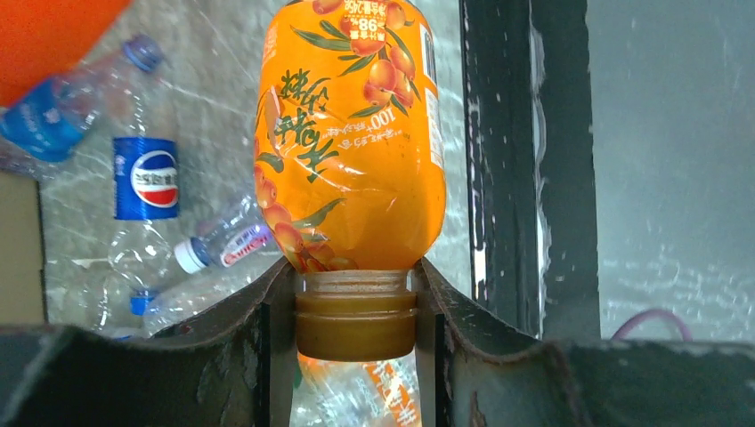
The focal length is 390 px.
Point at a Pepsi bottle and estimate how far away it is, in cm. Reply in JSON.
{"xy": [140, 110], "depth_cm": 35.7}
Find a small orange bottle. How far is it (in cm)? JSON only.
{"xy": [350, 180], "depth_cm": 11.0}
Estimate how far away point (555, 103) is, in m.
0.36
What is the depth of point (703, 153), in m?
0.35
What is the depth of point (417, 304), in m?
0.12
